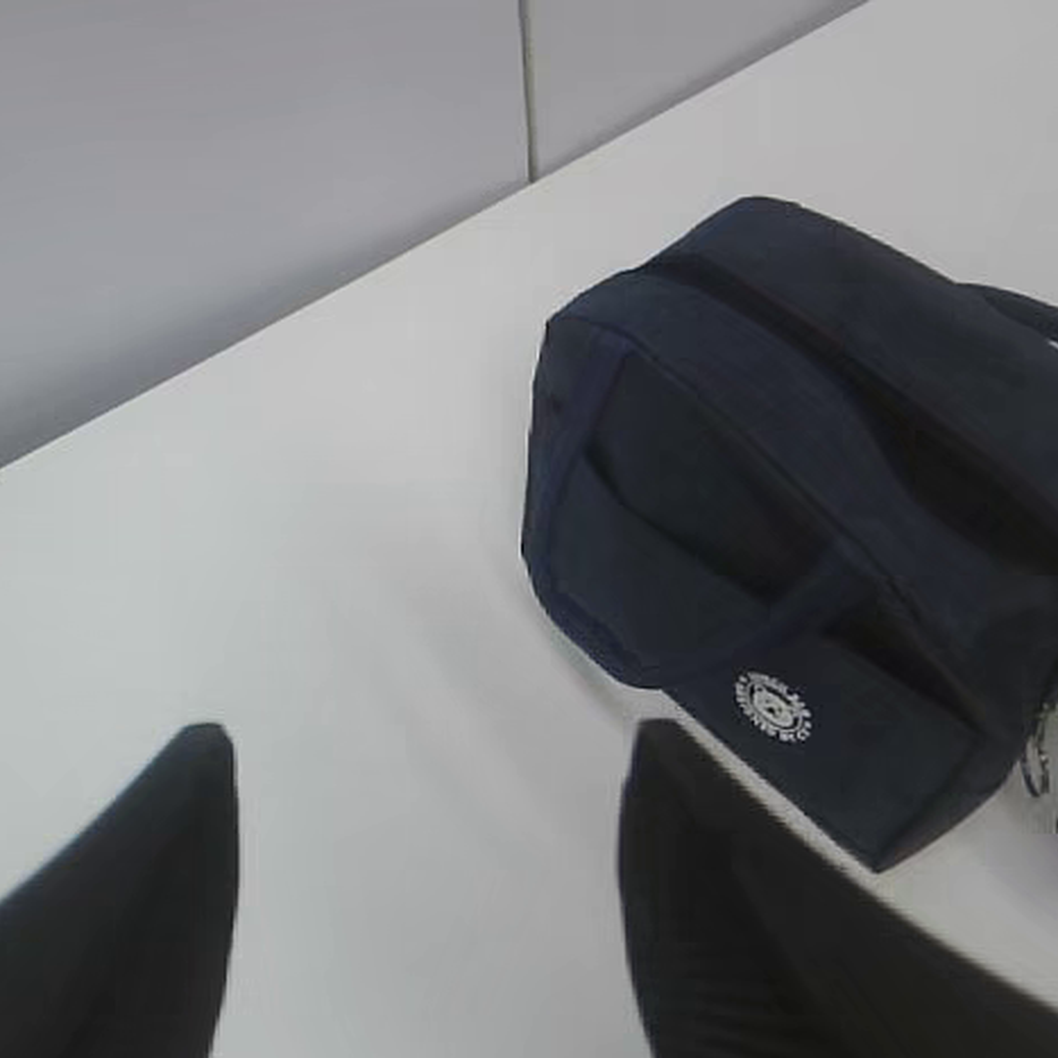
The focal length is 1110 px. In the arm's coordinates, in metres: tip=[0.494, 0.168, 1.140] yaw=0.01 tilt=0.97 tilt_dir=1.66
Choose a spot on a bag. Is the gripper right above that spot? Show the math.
Bag: at (830, 470)
Spot straight below the gripper: below the image
Gap right in the image ≈ 0.111 m
Gap up in the image ≈ 0.174 m
Image right, in the arm's axes = (cos(yaw), sin(yaw)) = (cos(0.01), sin(0.01)) = (1.000, 0.010)
Image up, in the arm's axes = (-sin(yaw), cos(yaw)) = (-0.010, 1.000)
Move = gap right · image right + gap up · image up = 0.111 · (1.000, 0.010) + 0.174 · (-0.010, 1.000) = (0.109, 0.175) m
Target = tip + move = (0.494, 0.168) + (0.109, 0.175) = (0.603, 0.343) m
Length of the move = √(0.109² + 0.175²) = 0.206 m
Lined up (within 0.02 m)? 0.206 ≥ 0.02, so no
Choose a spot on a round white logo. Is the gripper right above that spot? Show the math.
Round white logo: at (771, 703)
Spot straight below the gripper: below the image
Gap right in the image ≈ 0.103 m
Gap up in the image ≈ 0.144 m
Image right, in the arm's axes = (cos(yaw), sin(yaw)) = (cos(0.01), sin(0.01)) = (1.000, 0.010)
Image up, in the arm's axes = (-sin(yaw), cos(yaw)) = (-0.010, 1.000)
Move = gap right · image right + gap up · image up = 0.103 · (1.000, 0.010) + 0.144 · (-0.010, 1.000) = (0.102, 0.145) m
Target = tip + move = (0.494, 0.168) + (0.102, 0.145) = (0.596, 0.313) m
Length of the move = √(0.102² + 0.145²) = 0.177 m
Lined up (within 0.02 m)? 0.177 ≥ 0.02, so no
